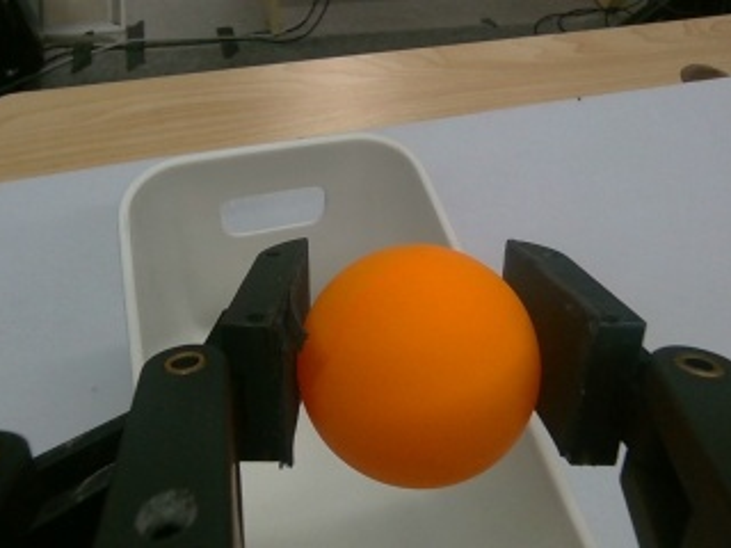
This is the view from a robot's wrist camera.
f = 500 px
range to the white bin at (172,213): 175 mm
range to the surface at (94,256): 258 mm
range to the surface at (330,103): 361 mm
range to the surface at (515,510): 145 mm
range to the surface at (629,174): 320 mm
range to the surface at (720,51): 445 mm
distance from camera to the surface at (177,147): 329 mm
